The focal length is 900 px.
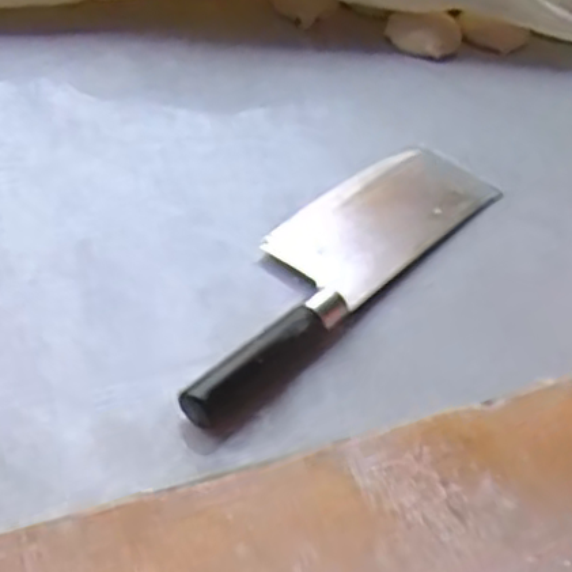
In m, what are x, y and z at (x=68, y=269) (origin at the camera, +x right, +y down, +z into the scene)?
(-0.133, -0.010, 0.556)

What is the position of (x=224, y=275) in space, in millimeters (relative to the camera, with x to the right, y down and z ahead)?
(-38, -7, 562)

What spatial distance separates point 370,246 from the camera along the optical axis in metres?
0.574

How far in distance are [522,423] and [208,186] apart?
0.266 meters

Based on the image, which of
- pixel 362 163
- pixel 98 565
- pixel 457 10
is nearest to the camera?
pixel 98 565

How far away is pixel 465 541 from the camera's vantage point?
17.16 inches

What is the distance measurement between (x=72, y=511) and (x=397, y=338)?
0.673 ft

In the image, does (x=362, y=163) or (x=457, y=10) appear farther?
(x=457, y=10)

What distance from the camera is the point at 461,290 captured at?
1.830 feet

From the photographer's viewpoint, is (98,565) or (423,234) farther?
(423,234)

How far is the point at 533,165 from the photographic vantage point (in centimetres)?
66.4

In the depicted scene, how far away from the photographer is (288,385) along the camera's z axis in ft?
1.636

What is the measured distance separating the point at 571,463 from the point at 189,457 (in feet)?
0.662

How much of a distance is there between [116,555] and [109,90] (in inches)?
15.30

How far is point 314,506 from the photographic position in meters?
0.448

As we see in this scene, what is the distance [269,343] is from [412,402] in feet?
0.282

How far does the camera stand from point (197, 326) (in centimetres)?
52.9

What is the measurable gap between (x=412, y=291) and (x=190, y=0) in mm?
372

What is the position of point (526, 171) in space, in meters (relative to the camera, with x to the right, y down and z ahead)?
(0.179, -0.085, 0.659)

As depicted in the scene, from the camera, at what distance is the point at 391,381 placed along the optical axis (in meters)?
0.506

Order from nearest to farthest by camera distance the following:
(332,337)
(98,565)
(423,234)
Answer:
(98,565)
(332,337)
(423,234)

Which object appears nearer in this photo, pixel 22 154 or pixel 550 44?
pixel 22 154

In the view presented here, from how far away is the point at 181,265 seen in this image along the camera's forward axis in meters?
0.565
